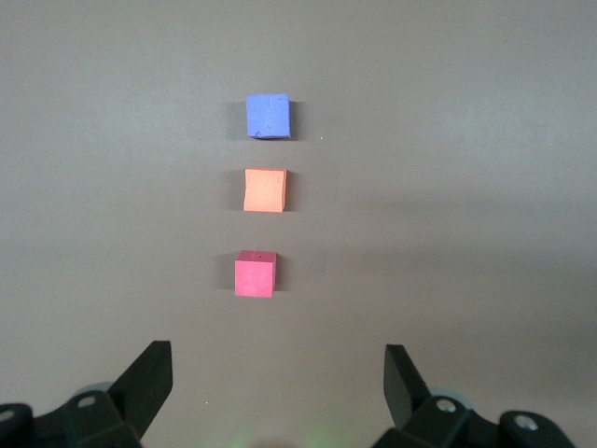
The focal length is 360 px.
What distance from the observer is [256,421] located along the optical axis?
0.690 m

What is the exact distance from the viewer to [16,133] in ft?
1.931

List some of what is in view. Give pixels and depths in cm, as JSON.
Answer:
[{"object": "cubes", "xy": [255, 277], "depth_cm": 57.5}]

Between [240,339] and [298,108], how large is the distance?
0.416 metres

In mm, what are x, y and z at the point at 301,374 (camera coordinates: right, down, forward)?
(1, 273, 670)

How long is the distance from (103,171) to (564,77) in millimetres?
764

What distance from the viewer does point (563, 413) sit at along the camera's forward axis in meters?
0.684

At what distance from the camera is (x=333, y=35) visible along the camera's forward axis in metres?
0.559

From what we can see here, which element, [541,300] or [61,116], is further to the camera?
[541,300]

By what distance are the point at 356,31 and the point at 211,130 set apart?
10.88 inches

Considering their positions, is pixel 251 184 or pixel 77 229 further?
pixel 77 229

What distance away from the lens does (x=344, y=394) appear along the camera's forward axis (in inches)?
26.68

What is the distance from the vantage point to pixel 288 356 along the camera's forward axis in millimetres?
663

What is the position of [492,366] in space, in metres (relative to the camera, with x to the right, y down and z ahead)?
(0.356, 0.257, 0.665)

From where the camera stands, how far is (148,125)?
1.922 feet

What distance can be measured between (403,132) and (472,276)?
28.1 cm

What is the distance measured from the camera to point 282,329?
653 millimetres

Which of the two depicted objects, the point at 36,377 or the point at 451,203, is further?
the point at 36,377
